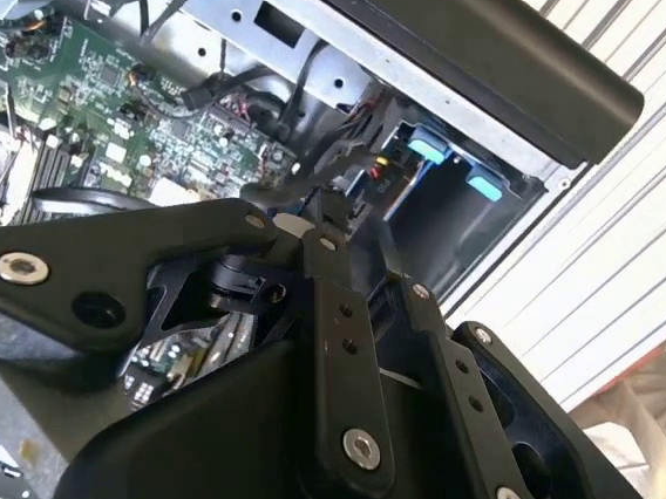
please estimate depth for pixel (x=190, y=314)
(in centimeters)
approx. 10 cm
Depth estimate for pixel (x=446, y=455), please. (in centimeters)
approx. 7 cm
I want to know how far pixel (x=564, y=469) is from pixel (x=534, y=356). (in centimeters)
approx. 41 cm
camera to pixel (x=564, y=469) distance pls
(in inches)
approx. 3 in
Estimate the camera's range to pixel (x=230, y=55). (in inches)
approx. 13 in
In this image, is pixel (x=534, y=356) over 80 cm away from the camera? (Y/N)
N
